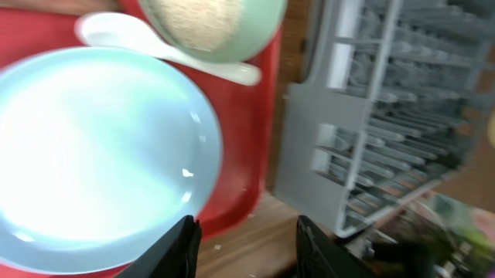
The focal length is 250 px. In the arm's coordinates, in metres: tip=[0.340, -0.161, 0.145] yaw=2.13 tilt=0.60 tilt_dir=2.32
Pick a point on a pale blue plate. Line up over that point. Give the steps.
Pale blue plate: at (110, 136)
Spot straight below the gripper: (147, 127)
Gap right in the picture ≈ -0.029 m
Gap up in the picture ≈ -0.003 m
Picture right, in the arm's axes = (cos(yaw), sin(yaw)) = (cos(2.13), sin(2.13)) = (-0.531, 0.848)
Picture up, in the arm's axes = (-sin(yaw), cos(yaw)) = (-0.848, -0.531)
Move = gap right × picture right + gap up × picture up = -0.029 × (-0.531, 0.848) + (-0.003) × (-0.848, -0.531) = (0.018, -0.023) m
Goal = tip + move = (0.340, -0.161) + (0.018, -0.023) = (0.358, -0.184) m
Distance to move = √(0.018² + (-0.023)²) = 0.029 m
Lined up before the move (within 0.02 m)? 0.029 ≥ 0.02, so no
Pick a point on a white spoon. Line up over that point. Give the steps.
White spoon: at (105, 29)
Spot straight below the gripper: (147, 127)
Gap right in the picture ≈ -0.022 m
Gap up in the picture ≈ 0.076 m
Picture right, in the arm's axes = (cos(yaw), sin(yaw)) = (cos(2.13), sin(2.13)) = (-0.531, 0.848)
Picture up, in the arm's axes = (-sin(yaw), cos(yaw)) = (-0.848, -0.531)
Move = gap right × picture right + gap up × picture up = -0.022 × (-0.531, 0.848) + 0.076 × (-0.848, -0.531) = (-0.053, -0.059) m
Goal = tip + move = (0.340, -0.161) + (-0.053, -0.059) = (0.287, -0.220) m
Distance to move = √((-0.053)² + (-0.059)²) = 0.079 m
Lined up before the move (within 0.02 m)? 0.079 ≥ 0.02, so no
